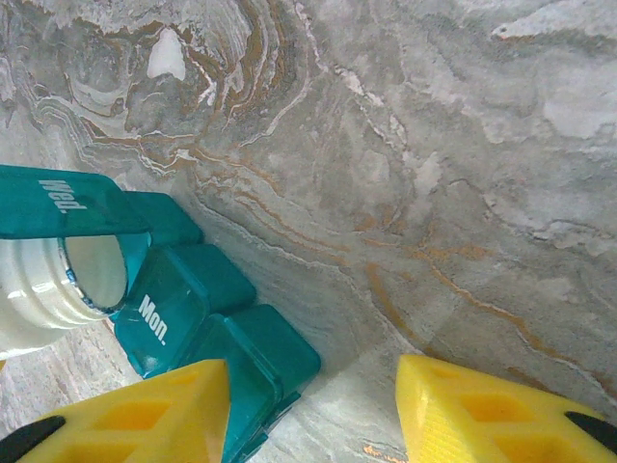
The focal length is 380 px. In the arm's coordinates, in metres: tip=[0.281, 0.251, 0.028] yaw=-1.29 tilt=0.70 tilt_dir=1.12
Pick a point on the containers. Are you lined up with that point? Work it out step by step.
Containers: at (184, 300)
Spot straight below the gripper: (339, 359)
Gap right in the image ≈ -0.035 m
Gap up in the image ≈ 0.017 m
Image right, in the arm's axes = (cos(yaw), sin(yaw)) = (cos(-1.29), sin(-1.29)) = (0.277, -0.961)
Image up, in the arm's axes = (-sin(yaw), cos(yaw)) = (0.961, 0.277)
Move = gap right × image right + gap up × image up = -0.035 × (0.277, -0.961) + 0.017 × (0.961, 0.277) = (0.007, 0.038) m
Target = tip + move = (0.281, 0.251) + (0.007, 0.038) = (0.288, 0.289) m
Distance to move = √(0.007² + 0.038²) = 0.039 m
Lined up (within 0.02 m)? 0.039 ≥ 0.02, so no
